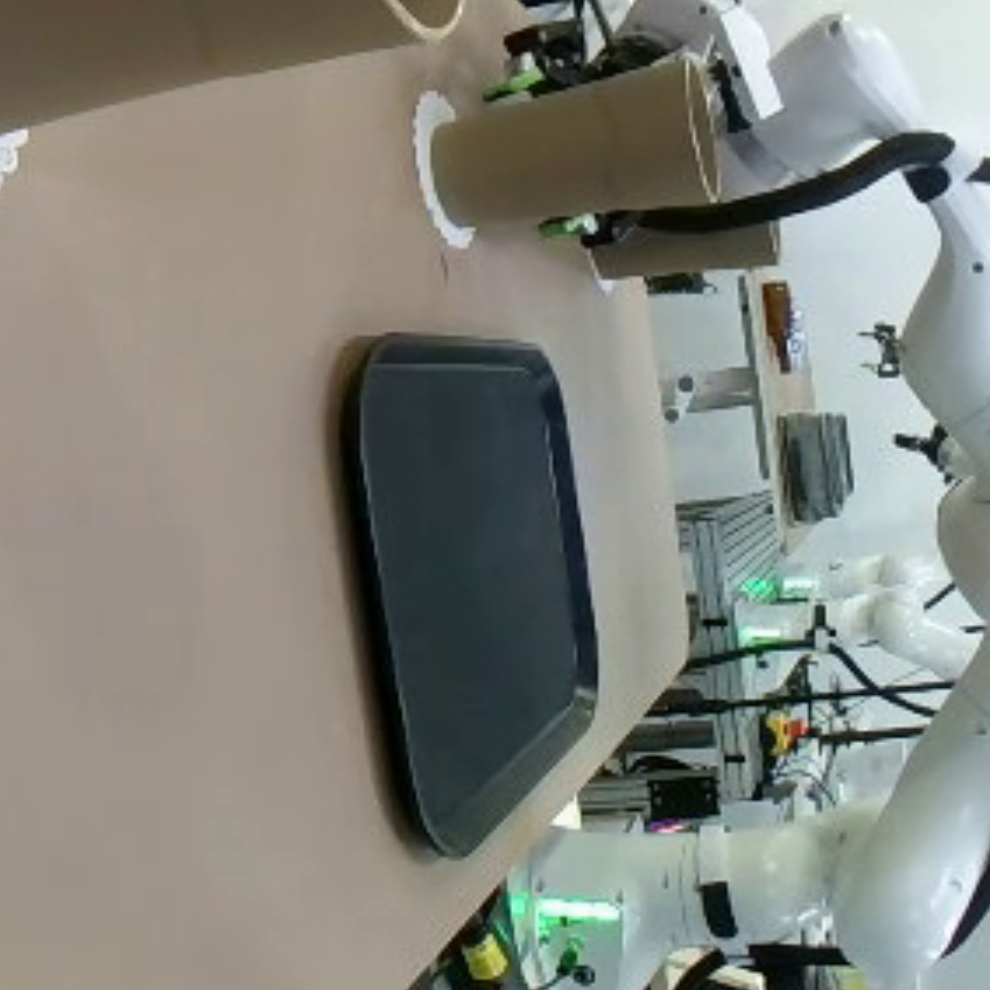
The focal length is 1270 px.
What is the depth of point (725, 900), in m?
1.090
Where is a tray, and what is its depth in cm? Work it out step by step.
Pixel: (474, 585)
Edges: (439, 338), (504, 820)
Span in pixels = sqrt((504 - 439)**2 + (820 - 338)**2) = 486 px
Actual span ~ 28.0 cm
Depth = focal length * actual span / span in pixels = 1270 * 28.0 / 486 = 73.2 cm
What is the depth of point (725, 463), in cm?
280.7
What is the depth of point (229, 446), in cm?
48.1
